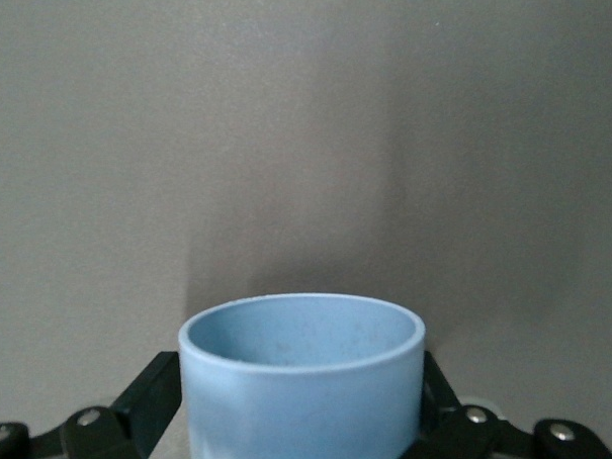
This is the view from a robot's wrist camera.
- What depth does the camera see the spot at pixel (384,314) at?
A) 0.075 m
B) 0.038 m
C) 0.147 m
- C) 0.147 m
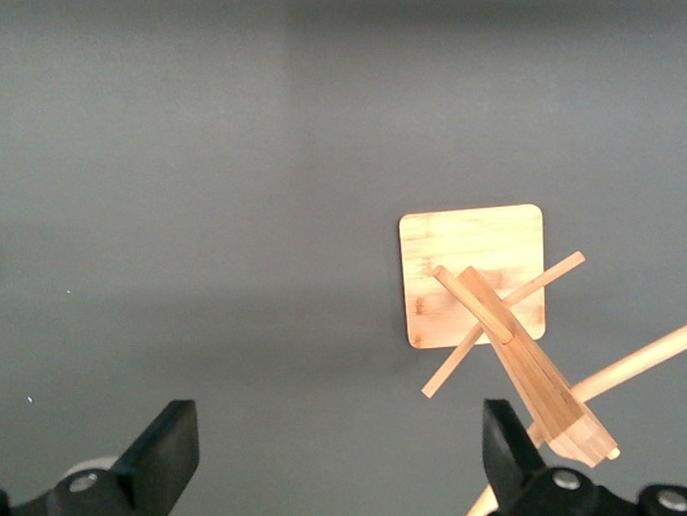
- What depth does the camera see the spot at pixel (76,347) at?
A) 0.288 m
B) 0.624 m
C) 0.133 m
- B) 0.624 m
